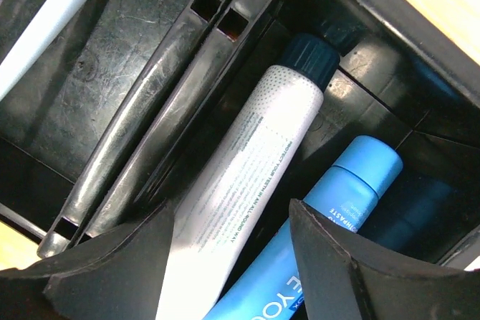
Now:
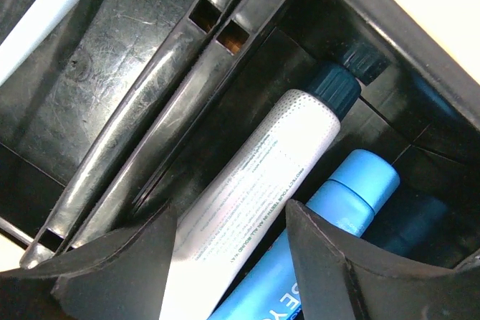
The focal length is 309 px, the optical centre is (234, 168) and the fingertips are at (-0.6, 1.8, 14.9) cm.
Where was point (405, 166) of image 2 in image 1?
[408, 151]
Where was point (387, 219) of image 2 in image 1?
[392, 202]
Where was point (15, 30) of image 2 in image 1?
[24, 34]
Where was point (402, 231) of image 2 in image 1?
[407, 214]
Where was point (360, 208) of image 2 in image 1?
[363, 192]
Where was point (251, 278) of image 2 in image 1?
[258, 266]
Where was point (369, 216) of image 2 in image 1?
[373, 200]
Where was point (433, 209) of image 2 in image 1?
[436, 189]
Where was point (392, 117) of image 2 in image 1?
[392, 103]
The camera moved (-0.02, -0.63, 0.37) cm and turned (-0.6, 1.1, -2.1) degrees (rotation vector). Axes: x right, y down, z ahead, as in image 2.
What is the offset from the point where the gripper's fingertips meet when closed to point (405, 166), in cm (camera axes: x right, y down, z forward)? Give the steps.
Same point in image 1: (408, 151)
Lens distortion: small
With the camera's turn undone = (408, 151) rotated by (0.6, -1.1, 2.1) degrees = (401, 154)
Disparity in y = 154 - 166 = -12 px
Pixels from centre = 154 - 168 = -14 px
Depth = (focal length * move down - pixels from centre * move ahead) / disparity = (309 * (-0.63) - (-14) * 0.37) / (-12) = (-194.67 - (-5.18)) / (-12) = -189.49 / (-12) = 15.8 cm
Right of the camera = (x - centre x) * depth / focal length = (405 - 234) * 15.8 / 309 = 8.7 cm
Down from the camera = (y - centre y) * depth / focal length = (166 - 168) * 15.8 / 309 = -0.1 cm
Offset = (right, down, depth) - fingertips = (8.7, -0.1, 15.8) - (-0.6, 1.8, 14.9) = (9.3, -1.9, 0.9) cm
Is that point where the fingertips would close? no
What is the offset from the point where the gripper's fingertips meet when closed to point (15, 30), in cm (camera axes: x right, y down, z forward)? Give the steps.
Same point in image 1: (24, 34)
Lens distortion: small
With the camera's turn undone = (24, 34) rotated by (0.6, -1.1, 2.1) degrees = (19, 20)
Disparity in y = 20 - 30 = -10 px
Pixels from centre = 20 - 168 = -148 px
Depth = (focal length * move down - pixels from centre * move ahead) / disparity = (309 * (-0.63) - (-148) * 0.37) / (-10) = (-194.67 - (-54.76)) / (-10) = -139.91 / (-10) = 14.0 cm
Right of the camera ≈ -10.1 cm
Down from the camera ≈ -6.3 cm
Offset = (right, down, depth) - fingertips = (-10.1, -6.3, 14.0) - (-0.6, 1.8, 14.9) = (-9.5, -8.1, -0.9) cm
Is that point where the fingertips would close? no
